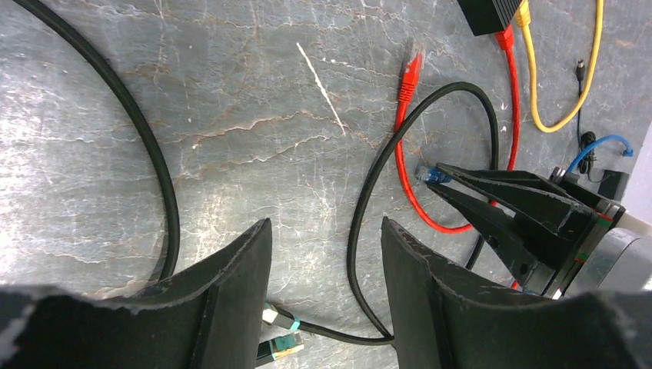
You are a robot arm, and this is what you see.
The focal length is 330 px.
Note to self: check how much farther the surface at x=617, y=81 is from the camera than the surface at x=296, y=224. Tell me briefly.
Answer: Estimated 265 mm.
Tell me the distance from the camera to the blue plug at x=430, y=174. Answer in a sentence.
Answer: It's 294 mm away.
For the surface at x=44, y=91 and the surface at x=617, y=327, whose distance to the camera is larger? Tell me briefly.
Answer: The surface at x=44, y=91.
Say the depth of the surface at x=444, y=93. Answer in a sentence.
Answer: The depth is 264 mm.
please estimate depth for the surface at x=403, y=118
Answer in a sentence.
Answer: It's 260 mm away.
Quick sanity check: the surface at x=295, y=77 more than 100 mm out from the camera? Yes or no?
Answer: yes
